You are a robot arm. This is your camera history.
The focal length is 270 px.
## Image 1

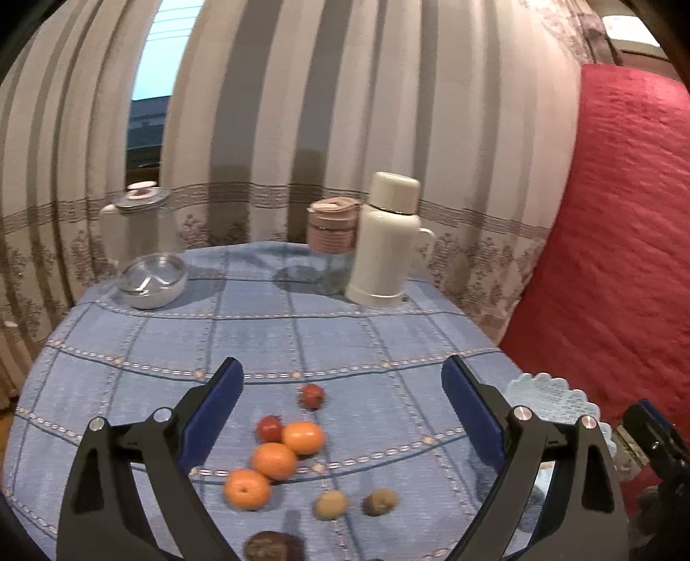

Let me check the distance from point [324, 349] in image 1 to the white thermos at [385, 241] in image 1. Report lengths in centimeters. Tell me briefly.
Straight line: 20.9 centimeters.

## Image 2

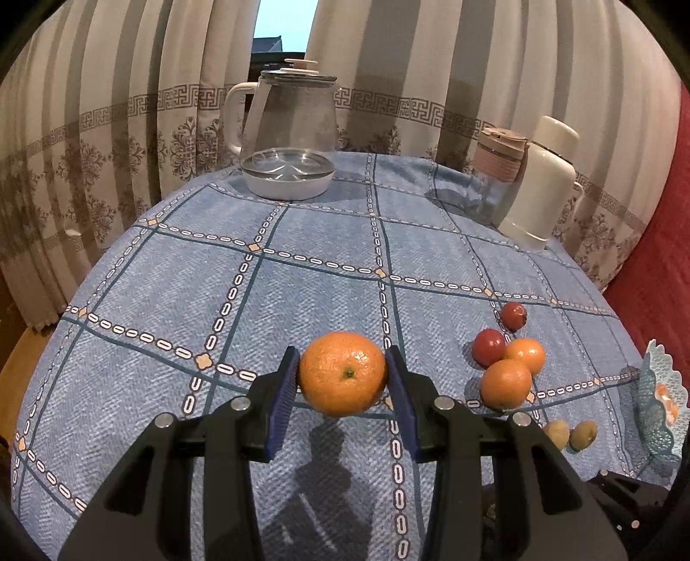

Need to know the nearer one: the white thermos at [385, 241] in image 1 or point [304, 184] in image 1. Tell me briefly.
Should be the white thermos at [385, 241] in image 1.

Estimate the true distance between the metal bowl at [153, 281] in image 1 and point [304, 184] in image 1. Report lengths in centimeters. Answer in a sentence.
It's about 40.6 centimeters.

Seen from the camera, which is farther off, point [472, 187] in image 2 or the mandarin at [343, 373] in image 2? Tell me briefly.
point [472, 187] in image 2

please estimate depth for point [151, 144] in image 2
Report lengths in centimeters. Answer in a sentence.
I'd estimate 43.4 centimeters.

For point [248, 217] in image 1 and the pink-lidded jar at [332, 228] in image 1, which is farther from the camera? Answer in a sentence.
The farther one is point [248, 217] in image 1.

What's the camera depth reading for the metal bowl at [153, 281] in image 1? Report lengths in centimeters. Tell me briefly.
Roughly 39.4 centimeters.

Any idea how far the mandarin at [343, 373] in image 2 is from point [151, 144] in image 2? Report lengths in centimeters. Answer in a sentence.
I'd say 66.0 centimeters.

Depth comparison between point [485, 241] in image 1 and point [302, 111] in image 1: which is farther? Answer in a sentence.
That's point [485, 241] in image 1.

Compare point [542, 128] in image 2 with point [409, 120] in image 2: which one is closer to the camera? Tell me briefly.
Point [542, 128] in image 2.

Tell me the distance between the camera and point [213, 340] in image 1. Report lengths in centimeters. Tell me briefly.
Roughly 34.4 centimeters from the viewpoint.

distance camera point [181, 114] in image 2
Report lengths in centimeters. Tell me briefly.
37.0 centimeters, roughly.

